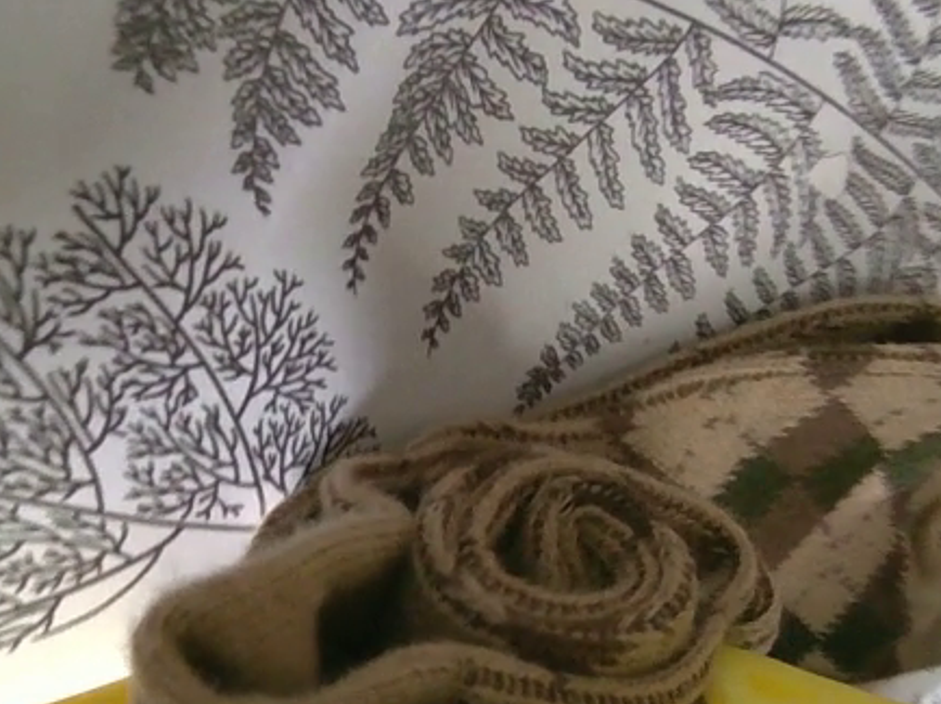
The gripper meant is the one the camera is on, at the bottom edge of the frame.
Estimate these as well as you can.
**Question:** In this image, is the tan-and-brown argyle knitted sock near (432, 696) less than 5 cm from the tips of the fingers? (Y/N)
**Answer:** Y.

